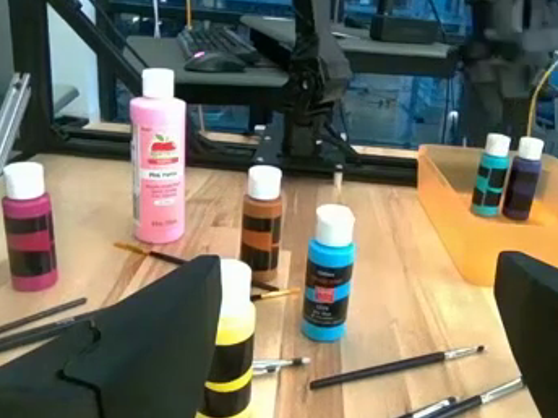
Lateral offset direction of the tall pink bottle @ (158, 109) relative to the TCP: left or right?
=> Going by the photo, left.
Lateral offset direction of the yellow bottle @ (223, 413) relative to the TCP: left or right?
=> Going by the photo, left.
Report the distance the tall pink bottle @ (158, 109) lies ahead of the fingertips along the gripper's heading.
=> Still 361mm.
